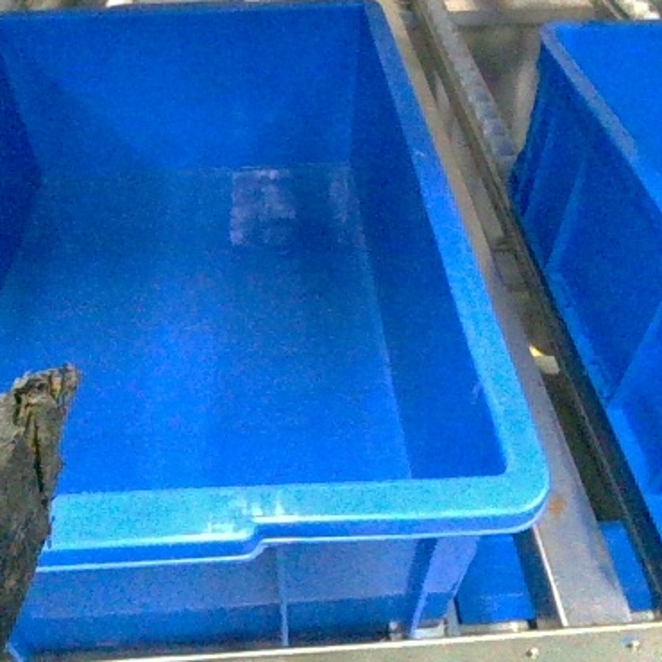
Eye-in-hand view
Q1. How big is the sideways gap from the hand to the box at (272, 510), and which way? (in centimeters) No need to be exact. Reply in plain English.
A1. The off-center distance of the box at (272, 510) from the gripper centerline is 2 cm left.

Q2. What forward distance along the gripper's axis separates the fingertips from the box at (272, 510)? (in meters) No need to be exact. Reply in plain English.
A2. The along-axis distance from the fingertips to the box at (272, 510) works out to 0.10 m.

